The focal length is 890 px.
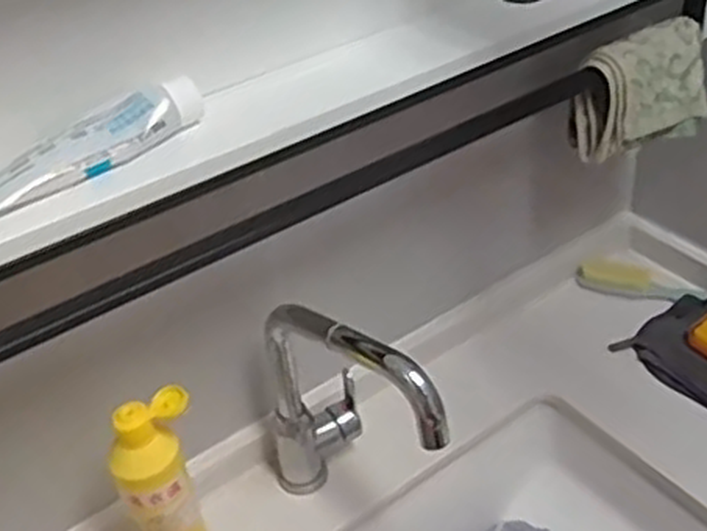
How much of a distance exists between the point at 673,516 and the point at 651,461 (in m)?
0.061

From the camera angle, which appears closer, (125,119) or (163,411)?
(125,119)

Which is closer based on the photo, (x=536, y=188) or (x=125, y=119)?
(x=125, y=119)

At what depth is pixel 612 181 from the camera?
1.054 meters

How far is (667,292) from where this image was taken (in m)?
1.031

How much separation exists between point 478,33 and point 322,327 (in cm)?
26.8

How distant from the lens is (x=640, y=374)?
0.935 meters

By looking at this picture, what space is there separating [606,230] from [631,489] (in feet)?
1.096

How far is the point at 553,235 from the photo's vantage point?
110.2 centimetres

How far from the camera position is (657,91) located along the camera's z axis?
0.826 m

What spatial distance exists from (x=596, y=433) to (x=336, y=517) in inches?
10.93

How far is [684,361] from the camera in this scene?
3.037 ft

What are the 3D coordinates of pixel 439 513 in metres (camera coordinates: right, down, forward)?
(0.090, 0.258, 0.929)

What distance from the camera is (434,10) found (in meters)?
0.706

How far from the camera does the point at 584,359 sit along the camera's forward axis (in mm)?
934

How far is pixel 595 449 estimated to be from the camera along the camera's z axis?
910 mm

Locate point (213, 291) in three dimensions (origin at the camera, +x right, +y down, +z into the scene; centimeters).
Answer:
(-13.0, 2.4, 82.9)

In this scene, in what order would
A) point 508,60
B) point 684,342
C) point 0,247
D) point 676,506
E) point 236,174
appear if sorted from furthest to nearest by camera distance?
point 684,342 > point 676,506 > point 508,60 > point 236,174 > point 0,247

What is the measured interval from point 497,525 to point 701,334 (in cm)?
29.5

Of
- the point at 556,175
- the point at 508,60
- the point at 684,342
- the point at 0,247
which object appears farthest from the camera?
the point at 556,175

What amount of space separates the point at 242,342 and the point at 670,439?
422mm

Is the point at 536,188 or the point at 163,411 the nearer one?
the point at 163,411

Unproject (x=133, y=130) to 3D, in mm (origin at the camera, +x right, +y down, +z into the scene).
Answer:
(-145, -89, 592)
